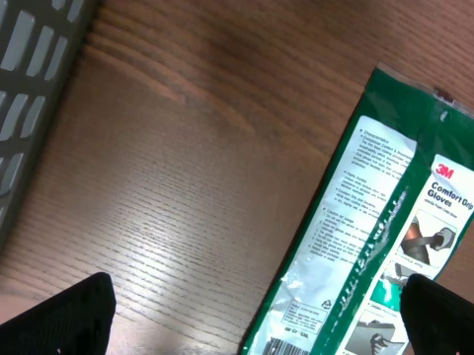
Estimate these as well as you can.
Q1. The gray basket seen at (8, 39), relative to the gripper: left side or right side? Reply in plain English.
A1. Should be left.

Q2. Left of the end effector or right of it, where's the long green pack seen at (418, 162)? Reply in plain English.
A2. My answer: right.

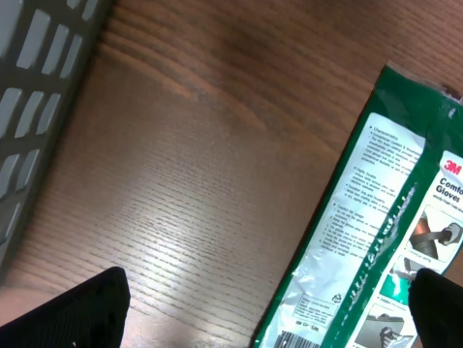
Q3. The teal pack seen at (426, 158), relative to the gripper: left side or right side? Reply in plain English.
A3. Should be right.

